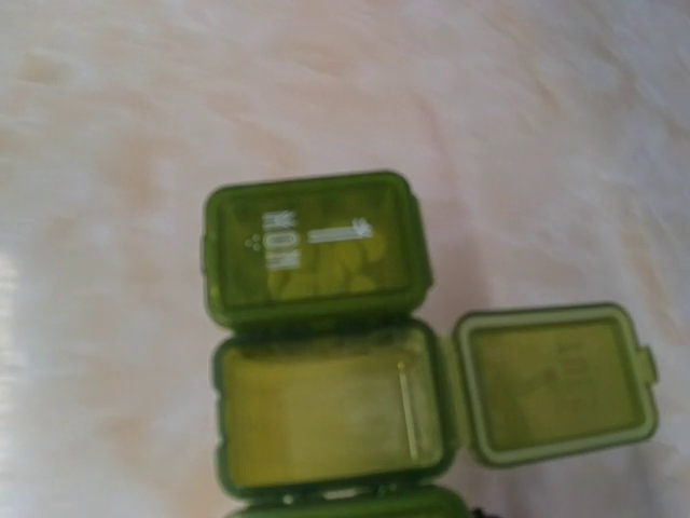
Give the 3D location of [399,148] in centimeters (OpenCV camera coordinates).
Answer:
(2.3, -4.3, 21.1)

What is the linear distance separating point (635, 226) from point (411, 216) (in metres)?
0.160

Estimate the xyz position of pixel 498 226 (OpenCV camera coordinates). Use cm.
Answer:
(6.0, -1.2, 20.2)

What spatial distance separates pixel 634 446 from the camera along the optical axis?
0.171m

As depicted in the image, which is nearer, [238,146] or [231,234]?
[231,234]

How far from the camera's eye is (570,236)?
20.5 centimetres

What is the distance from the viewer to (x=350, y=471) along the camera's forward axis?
0.281 feet

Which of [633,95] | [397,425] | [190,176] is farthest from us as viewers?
[633,95]

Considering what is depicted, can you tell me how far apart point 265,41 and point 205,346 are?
0.444 feet

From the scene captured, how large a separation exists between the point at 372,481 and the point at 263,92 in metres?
0.168

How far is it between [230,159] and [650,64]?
23.1 centimetres

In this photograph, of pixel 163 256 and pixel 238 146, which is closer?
pixel 163 256

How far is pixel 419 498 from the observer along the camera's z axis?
8.2 centimetres

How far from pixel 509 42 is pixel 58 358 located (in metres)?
0.237

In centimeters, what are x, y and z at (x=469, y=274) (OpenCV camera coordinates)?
(4.6, 0.5, 19.1)

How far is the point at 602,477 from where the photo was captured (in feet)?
0.541

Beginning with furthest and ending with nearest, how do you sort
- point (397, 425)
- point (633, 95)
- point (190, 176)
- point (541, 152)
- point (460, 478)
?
point (633, 95) > point (541, 152) > point (190, 176) > point (460, 478) > point (397, 425)

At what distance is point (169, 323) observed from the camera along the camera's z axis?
167mm

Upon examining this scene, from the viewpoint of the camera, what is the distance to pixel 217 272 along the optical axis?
0.093 m

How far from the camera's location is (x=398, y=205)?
99 mm

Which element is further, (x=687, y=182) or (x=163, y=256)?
(x=687, y=182)

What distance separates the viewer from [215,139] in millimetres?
200

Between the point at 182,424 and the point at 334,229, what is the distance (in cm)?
9.0
